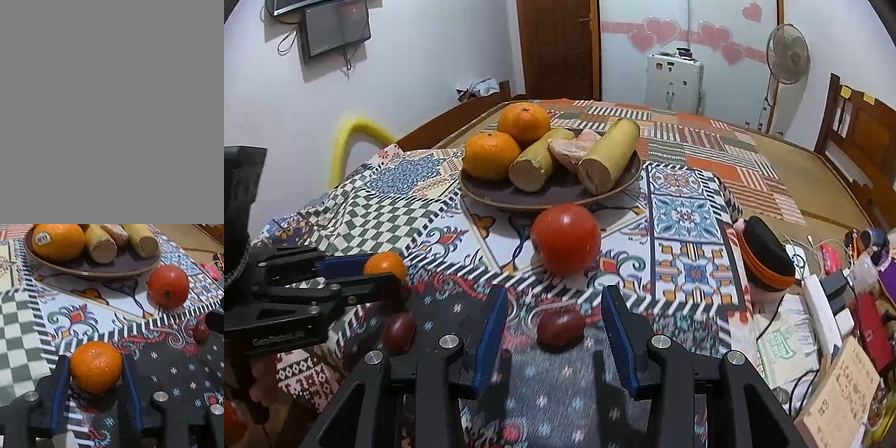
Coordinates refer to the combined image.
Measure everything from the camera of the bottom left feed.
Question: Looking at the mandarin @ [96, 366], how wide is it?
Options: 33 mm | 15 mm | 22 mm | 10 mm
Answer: 33 mm

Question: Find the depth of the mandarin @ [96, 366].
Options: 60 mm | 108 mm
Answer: 108 mm

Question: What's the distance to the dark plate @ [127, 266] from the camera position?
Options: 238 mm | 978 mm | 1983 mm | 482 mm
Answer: 238 mm

